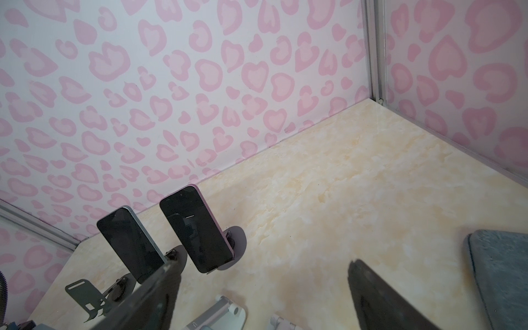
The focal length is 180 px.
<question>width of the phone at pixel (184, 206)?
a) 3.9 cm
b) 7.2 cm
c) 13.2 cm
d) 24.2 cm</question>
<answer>b</answer>
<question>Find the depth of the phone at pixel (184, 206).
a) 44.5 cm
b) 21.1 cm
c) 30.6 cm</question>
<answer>c</answer>
